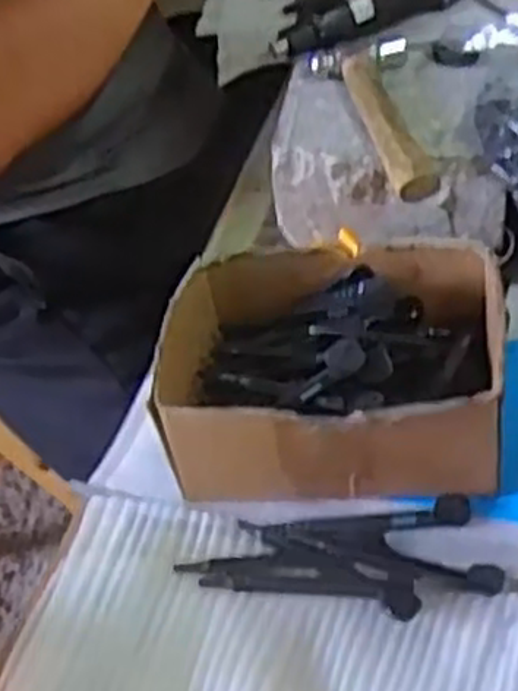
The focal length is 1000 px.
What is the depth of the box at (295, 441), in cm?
51.2
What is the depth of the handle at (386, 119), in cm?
58.9
